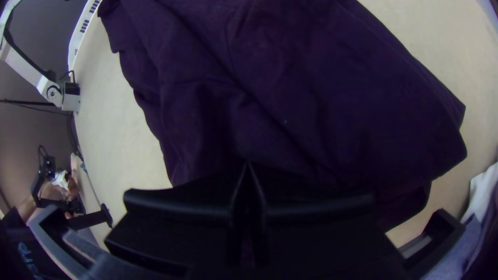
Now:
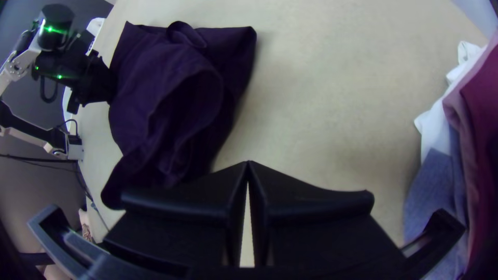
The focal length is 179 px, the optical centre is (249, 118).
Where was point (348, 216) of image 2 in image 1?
on the gripper
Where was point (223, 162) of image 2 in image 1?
hidden
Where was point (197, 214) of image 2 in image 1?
on the gripper
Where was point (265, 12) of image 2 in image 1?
out of view
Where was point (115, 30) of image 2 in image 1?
out of view
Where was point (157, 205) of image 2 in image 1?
on the gripper
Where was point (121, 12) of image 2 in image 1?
out of view
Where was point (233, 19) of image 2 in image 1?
out of view
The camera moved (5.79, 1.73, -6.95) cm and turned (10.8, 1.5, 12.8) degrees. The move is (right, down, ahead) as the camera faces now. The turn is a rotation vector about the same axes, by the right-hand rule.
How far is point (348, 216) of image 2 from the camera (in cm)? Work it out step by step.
Same point in image 1: it moves with the camera, so can't triangulate
Depth ≈ 3.8 cm
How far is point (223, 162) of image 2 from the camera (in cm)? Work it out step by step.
Same point in image 1: hidden, so can't triangulate
Depth ≈ 18.4 cm
